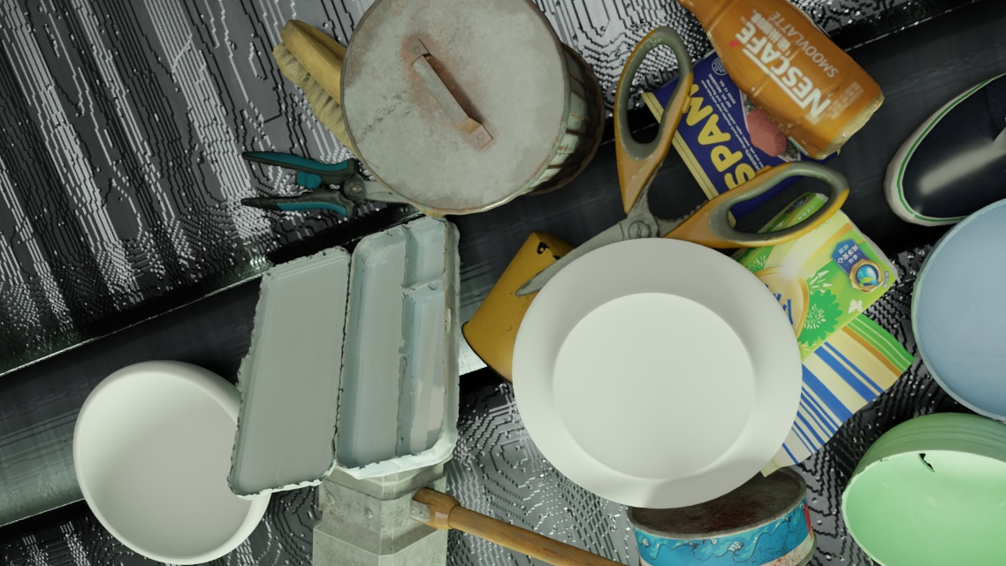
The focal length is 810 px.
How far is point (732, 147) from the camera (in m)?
0.55
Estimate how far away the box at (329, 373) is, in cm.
61.3
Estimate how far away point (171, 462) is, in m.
0.67
